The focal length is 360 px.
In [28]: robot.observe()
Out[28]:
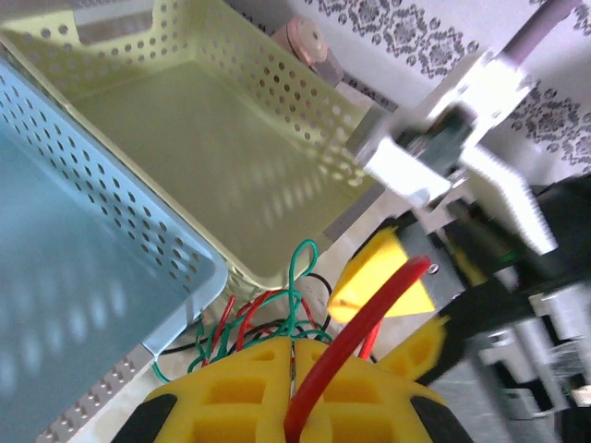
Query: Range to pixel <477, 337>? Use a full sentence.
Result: The distance from the camera to pixel <477, 337> is 11.2 cm.
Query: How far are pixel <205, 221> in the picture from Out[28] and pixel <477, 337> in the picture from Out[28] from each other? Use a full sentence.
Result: The vector from pixel <205, 221> in the picture from Out[28] to pixel <477, 337> in the picture from Out[28] has a length of 25.1 cm.
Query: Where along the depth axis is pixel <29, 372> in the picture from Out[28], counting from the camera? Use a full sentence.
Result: Seen from the camera, pixel <29, 372> in the picture from Out[28] lies at a depth of 22.4 cm.
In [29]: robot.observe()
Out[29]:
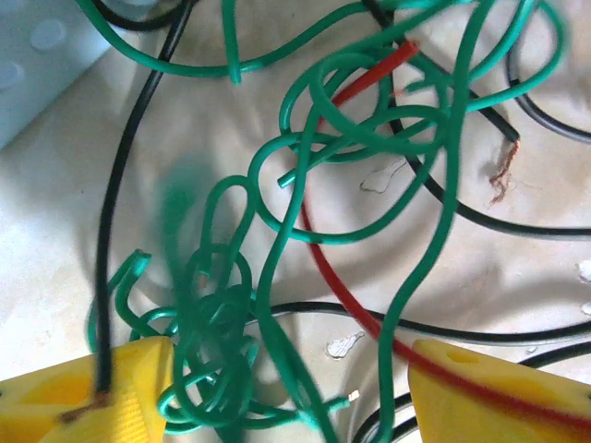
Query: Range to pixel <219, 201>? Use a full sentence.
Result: The z-distance from the camera to pixel <219, 201> is 11.0 cm.
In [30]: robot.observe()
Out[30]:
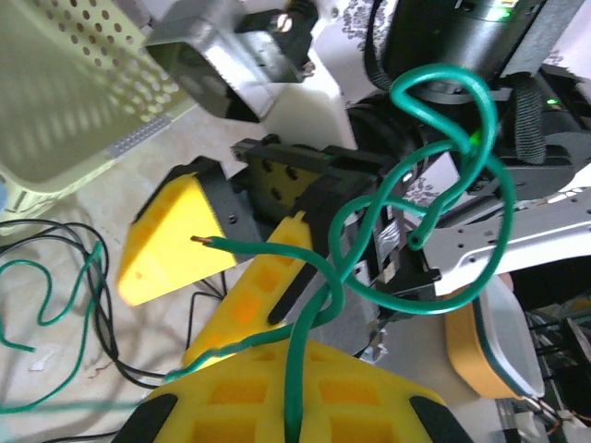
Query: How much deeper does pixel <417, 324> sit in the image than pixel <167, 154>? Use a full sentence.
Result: Subtracting the depth of pixel <167, 154> from that of pixel <417, 324> gives 22.3 cm.
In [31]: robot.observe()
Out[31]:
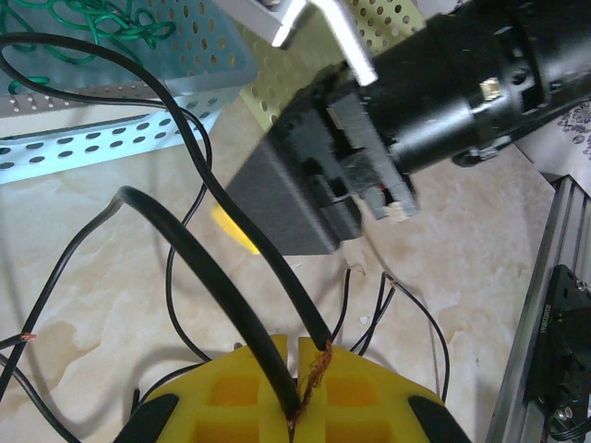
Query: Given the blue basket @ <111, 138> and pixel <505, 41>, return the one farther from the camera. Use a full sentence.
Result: Checking the blue basket @ <111, 138> against pixel <505, 41>, the farther from the camera turns out to be the blue basket @ <111, 138>.
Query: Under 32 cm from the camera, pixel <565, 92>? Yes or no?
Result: Yes.
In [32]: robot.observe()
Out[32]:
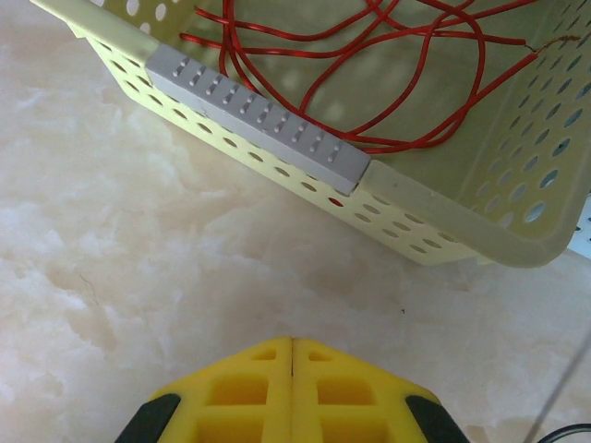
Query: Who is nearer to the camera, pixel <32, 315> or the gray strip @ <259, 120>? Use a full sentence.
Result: In the depth comparison of pixel <32, 315> and the gray strip @ <259, 120>, the closer one is the gray strip @ <259, 120>.
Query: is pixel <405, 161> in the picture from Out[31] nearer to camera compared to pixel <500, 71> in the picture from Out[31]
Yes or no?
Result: No.
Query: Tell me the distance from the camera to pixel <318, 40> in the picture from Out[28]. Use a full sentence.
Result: The distance from the camera to pixel <318, 40> in the picture from Out[28] comes out to 39.8 cm.
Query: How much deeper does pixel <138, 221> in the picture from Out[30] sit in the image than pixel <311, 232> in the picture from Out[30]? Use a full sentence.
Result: The difference in camera distance, pixel <138, 221> in the picture from Out[30] minus pixel <311, 232> in the picture from Out[30], is 5.8 cm.
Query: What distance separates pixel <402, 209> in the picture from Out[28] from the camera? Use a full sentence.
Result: Pixel <402, 209> in the picture from Out[28] is at a depth of 41.3 cm.
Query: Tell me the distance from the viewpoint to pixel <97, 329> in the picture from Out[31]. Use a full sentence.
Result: Judging by eye, pixel <97, 329> in the picture from Out[31] is 20.3 cm from the camera.
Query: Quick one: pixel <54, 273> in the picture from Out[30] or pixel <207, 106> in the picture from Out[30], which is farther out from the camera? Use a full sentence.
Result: Of pixel <207, 106> in the picture from Out[30] and pixel <54, 273> in the picture from Out[30], the one with the larger depth is pixel <54, 273> in the picture from Out[30].
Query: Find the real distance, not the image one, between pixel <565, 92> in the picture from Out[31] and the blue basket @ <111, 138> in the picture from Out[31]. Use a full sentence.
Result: As the crow flies, pixel <565, 92> in the picture from Out[31] to the blue basket @ <111, 138> in the picture from Out[31] is 22.7 cm.
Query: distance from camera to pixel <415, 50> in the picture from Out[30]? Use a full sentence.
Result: The camera is separated from pixel <415, 50> in the picture from Out[30] by 15.5 cm.
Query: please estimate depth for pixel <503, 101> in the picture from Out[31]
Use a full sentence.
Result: Looking through the camera, pixel <503, 101> in the picture from Out[31] is about 13.6 cm away.
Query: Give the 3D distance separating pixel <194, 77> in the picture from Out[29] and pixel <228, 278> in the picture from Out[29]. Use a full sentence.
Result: From pixel <194, 77> in the picture from Out[29] to pixel <228, 278> in the picture from Out[29] it is 6.1 cm.
